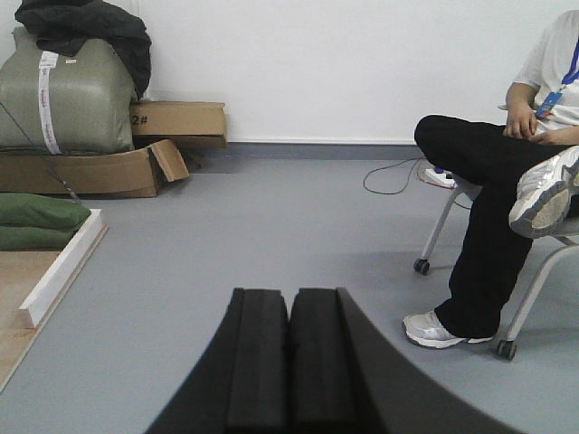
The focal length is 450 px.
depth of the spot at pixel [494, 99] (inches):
101.8
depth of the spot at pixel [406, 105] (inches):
102.3
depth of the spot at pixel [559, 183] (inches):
39.3
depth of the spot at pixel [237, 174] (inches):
99.3
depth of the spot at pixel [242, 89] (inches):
100.1
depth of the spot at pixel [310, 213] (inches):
83.1
